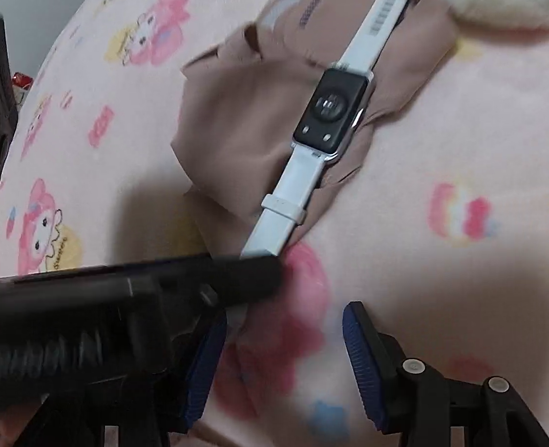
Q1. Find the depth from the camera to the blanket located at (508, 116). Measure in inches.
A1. 3.3 inches

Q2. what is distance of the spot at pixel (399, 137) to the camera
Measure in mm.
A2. 103 millimeters

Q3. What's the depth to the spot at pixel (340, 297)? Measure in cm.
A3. 10.4 centimeters

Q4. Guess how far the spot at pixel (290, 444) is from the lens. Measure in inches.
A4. 3.9 inches

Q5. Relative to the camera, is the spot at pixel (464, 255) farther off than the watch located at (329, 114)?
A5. No

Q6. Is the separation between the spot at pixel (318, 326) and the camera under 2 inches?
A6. No

